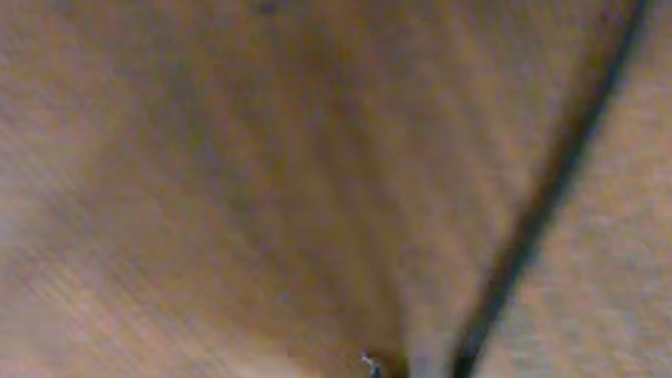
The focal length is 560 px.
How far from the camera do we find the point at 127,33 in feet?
0.28

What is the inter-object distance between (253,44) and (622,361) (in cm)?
8.5

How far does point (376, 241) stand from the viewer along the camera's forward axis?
0.301ft

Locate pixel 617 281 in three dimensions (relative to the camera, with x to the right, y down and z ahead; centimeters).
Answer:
(5.0, 1.6, 9.4)

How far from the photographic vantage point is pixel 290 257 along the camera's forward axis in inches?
3.61

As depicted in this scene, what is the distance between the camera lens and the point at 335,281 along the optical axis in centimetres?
9.3

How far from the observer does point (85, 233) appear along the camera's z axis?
0.296 ft

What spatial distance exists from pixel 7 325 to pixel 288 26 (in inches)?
2.50

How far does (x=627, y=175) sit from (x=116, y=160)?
82 millimetres

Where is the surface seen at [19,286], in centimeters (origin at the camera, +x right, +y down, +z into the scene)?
(-4.8, 1.5, 9.1)

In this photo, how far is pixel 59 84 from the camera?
0.09m

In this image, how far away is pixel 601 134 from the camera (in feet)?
0.29

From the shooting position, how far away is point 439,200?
9.1cm

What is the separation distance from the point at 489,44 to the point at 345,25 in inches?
0.88

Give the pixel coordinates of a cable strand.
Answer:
[537, 234]
